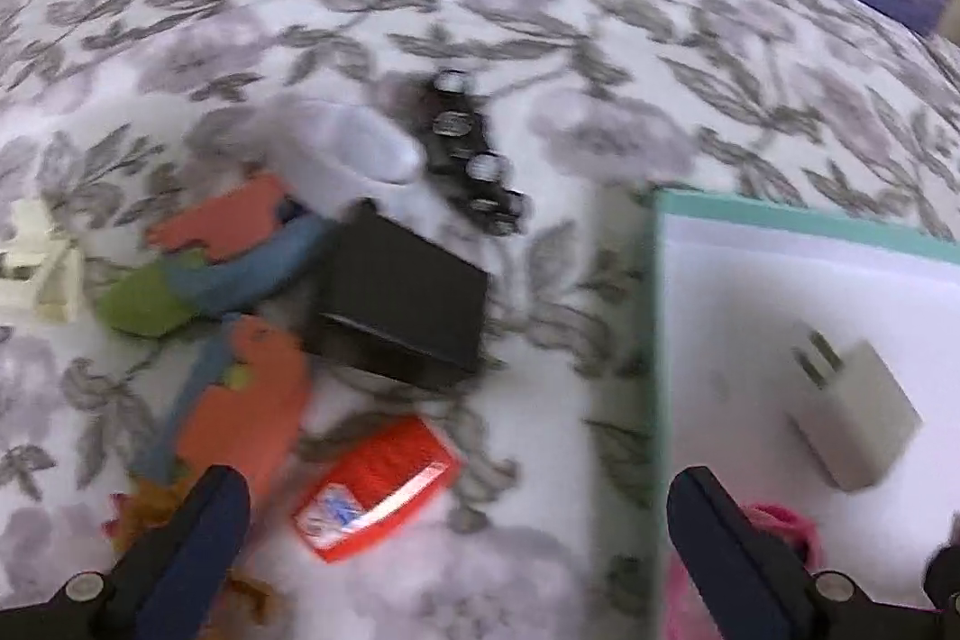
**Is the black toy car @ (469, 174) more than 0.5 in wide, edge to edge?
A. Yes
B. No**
A.

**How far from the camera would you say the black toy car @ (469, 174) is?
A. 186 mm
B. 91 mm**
A.

